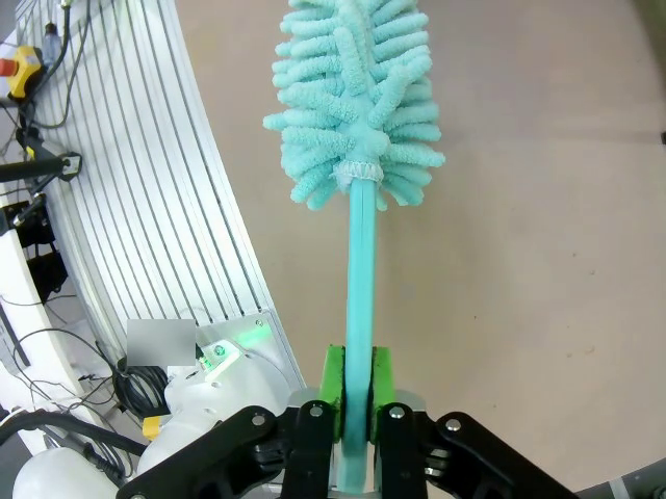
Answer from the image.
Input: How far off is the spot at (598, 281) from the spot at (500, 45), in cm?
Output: Estimated: 20.3 cm.
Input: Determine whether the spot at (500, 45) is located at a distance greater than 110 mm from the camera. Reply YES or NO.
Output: YES.
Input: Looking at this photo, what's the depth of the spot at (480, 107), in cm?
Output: 25.3 cm.
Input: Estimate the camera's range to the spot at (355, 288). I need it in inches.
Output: It's about 5.5 in away.
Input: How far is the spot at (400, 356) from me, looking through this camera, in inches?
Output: The camera is 13.3 in from the spot at (400, 356).
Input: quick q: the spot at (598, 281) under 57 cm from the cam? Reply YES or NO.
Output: YES.
